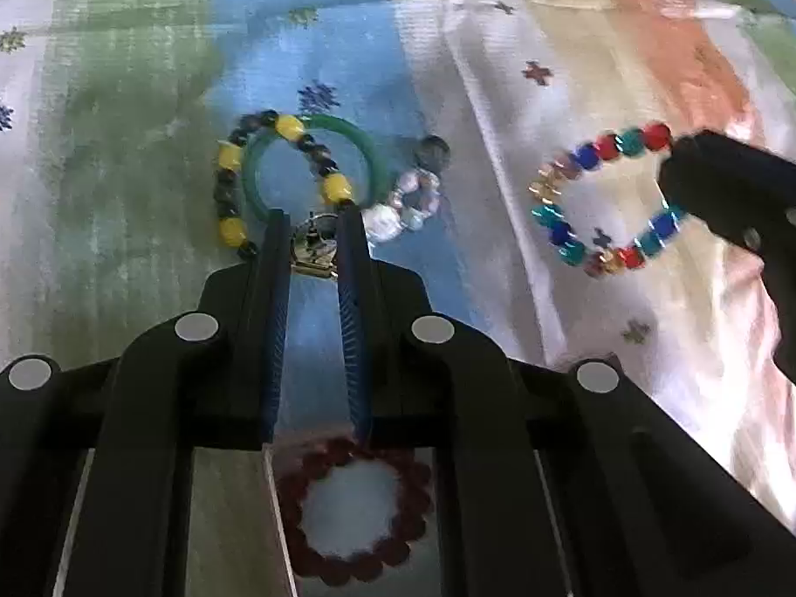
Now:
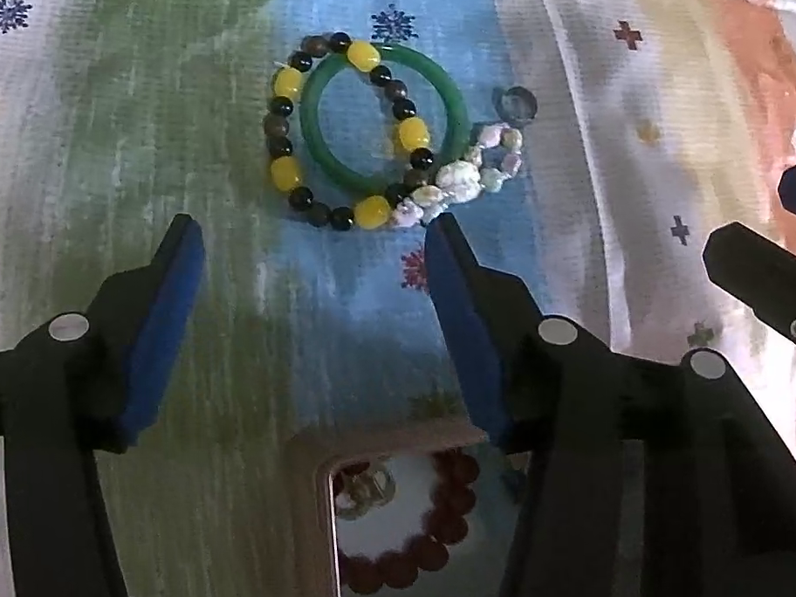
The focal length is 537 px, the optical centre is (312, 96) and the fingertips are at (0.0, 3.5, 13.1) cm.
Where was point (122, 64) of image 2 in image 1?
[92, 154]
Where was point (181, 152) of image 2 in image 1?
[146, 222]
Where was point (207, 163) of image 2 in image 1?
[168, 229]
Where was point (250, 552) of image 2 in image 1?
[234, 554]
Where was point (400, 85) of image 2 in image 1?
[322, 149]
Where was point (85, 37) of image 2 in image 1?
[59, 134]
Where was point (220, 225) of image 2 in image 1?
[183, 279]
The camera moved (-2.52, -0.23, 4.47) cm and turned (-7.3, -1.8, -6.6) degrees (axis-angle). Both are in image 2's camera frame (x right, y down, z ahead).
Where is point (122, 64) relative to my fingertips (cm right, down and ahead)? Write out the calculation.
Same point in image 1: (92, 154)
Lens distortion: too large to triangulate
Depth by eye ≈ 22.7 cm
Right of the camera ≈ -8.4 cm
Down from the camera ≈ -1.4 cm
Offset = (right, down, depth) - fingertips = (-8.4, -1.4, 22.7) - (0.0, 3.5, 13.1) = (-8.4, -4.9, 9.6) cm
Would closing now pinch that exact spot? no
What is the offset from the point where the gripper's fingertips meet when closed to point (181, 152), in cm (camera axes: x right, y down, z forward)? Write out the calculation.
Same point in image 1: (146, 222)
Lens distortion: too large to triangulate
Depth by eye ≈ 21.3 cm
Right of the camera = (x - centre x) * depth / focal length = (181 - 312) * 21.3 / 537 = -5.2 cm
Down from the camera = (y - centre y) * depth / focal length = (152 - 96) * 21.3 / 537 = 2.2 cm
Offset = (right, down, depth) - fingertips = (-5.2, 2.2, 21.3) - (0.0, 3.5, 13.1) = (-5.2, -1.3, 8.2) cm
Would closing now pinch that exact spot? no
